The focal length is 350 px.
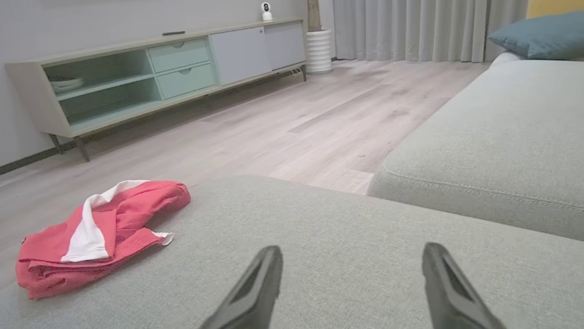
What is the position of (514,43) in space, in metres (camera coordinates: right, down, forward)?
(0.946, -0.522, 1.452)

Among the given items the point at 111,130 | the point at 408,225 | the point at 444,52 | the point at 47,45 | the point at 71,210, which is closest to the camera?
the point at 408,225

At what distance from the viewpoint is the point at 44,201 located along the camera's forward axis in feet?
5.39

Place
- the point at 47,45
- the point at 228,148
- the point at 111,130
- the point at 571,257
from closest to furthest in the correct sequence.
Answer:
the point at 571,257, the point at 228,148, the point at 47,45, the point at 111,130

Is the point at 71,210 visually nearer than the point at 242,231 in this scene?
No

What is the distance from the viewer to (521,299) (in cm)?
24.8

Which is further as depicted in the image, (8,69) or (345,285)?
(8,69)

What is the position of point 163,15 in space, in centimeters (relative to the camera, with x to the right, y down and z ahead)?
(-83.4, -97.3, 265.8)

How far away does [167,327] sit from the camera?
0.30 metres

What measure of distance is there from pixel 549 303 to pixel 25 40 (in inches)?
99.71

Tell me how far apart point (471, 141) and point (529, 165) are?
0.402 ft

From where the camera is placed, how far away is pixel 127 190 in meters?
0.56

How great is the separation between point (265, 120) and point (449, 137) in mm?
1733

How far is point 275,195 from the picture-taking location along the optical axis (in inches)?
20.84

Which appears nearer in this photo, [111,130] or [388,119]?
[388,119]

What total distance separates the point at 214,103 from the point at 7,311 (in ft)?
8.47

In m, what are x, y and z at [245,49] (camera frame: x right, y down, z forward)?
(-0.316, -0.817, 2.781)

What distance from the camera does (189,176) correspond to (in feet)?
5.37

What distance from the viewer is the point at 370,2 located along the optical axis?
3.88 metres

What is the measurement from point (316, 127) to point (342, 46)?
253.2 cm

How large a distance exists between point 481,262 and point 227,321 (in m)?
0.30

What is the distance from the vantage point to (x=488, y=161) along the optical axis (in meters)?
0.56

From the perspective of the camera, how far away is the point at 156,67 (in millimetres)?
2295
